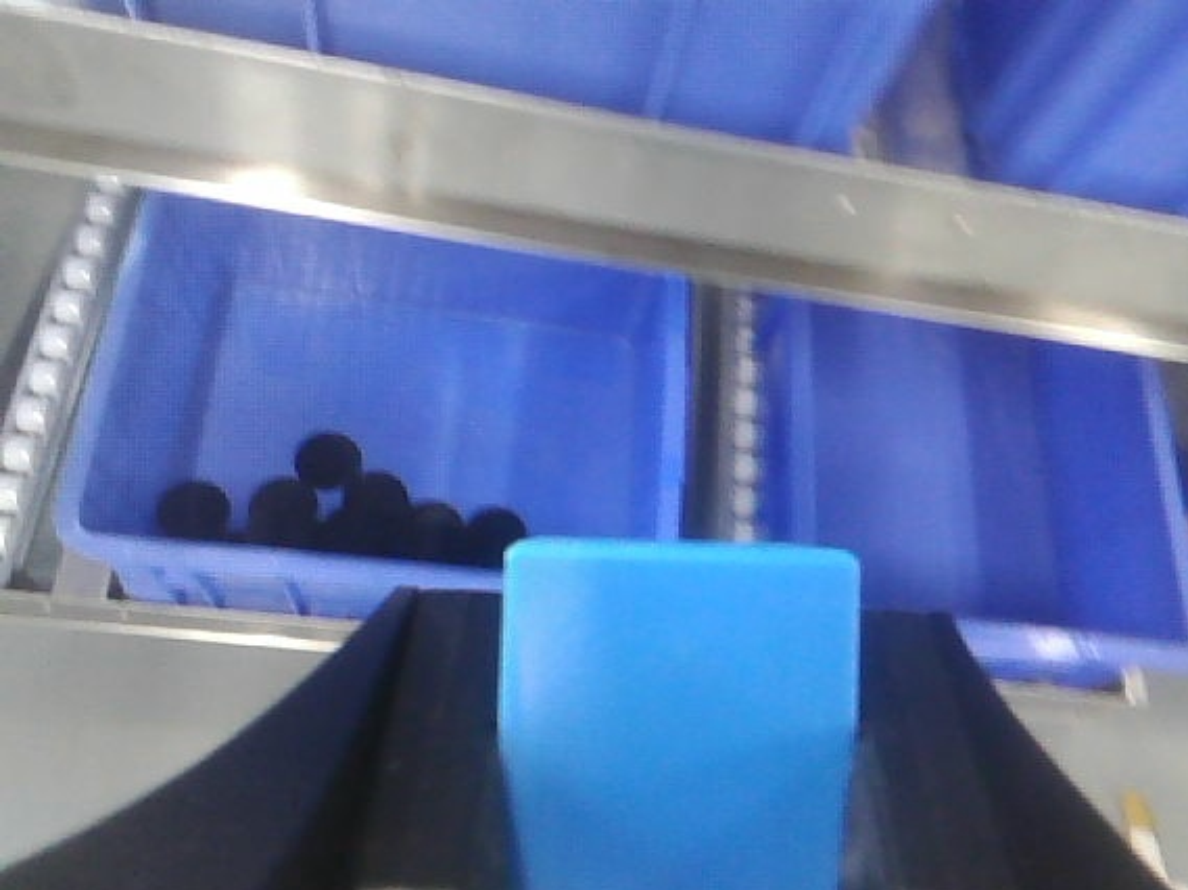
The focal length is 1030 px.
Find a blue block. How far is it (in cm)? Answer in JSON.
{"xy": [679, 732], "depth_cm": 10.0}
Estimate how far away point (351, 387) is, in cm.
96.4
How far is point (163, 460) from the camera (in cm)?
80.6
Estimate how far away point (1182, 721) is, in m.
1.11
